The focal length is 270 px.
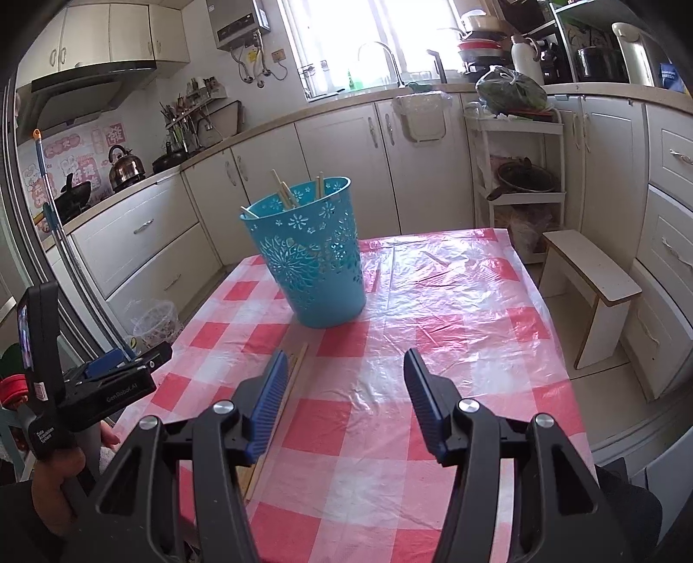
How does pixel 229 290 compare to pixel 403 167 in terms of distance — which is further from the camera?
pixel 403 167

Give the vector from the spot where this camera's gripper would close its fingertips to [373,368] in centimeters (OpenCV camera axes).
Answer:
(2.6, 4.3, 13.0)

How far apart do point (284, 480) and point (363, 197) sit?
3.836 feet

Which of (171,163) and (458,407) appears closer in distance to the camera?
(458,407)

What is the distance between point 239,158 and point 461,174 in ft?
3.49

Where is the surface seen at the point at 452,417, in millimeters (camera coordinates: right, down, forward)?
(34, 41, 74)

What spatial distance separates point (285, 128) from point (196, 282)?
961 millimetres

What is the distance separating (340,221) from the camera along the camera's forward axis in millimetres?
264

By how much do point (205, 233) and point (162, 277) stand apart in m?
0.43

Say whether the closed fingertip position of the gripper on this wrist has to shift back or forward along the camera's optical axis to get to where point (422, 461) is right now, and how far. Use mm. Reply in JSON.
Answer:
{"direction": "forward", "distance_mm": 35}

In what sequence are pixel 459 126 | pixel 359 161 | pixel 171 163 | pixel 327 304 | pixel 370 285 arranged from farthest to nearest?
pixel 171 163 → pixel 359 161 → pixel 459 126 → pixel 370 285 → pixel 327 304

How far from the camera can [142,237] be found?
98.5 centimetres

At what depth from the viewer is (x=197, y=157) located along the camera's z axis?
1.16m

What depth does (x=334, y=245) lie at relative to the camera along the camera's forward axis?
0.885 ft

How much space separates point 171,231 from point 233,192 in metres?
0.40

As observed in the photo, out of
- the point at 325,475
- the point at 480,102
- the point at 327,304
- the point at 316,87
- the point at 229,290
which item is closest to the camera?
the point at 325,475

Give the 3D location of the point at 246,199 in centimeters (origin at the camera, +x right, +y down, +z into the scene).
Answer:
(-52.9, -47.7, 127.9)

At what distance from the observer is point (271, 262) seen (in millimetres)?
283

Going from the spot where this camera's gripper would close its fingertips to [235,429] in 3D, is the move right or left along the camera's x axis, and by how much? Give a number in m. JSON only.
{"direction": "left", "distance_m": 0.036}

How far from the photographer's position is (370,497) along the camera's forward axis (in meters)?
0.15

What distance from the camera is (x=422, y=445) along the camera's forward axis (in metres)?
0.18

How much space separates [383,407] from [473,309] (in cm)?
15.6

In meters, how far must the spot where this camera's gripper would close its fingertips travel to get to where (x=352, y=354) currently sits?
0.16

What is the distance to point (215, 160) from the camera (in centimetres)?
115.9

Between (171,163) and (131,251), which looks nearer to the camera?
(131,251)

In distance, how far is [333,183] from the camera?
320 millimetres

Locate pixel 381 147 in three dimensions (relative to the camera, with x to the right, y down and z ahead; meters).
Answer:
(0.149, -0.612, 1.024)
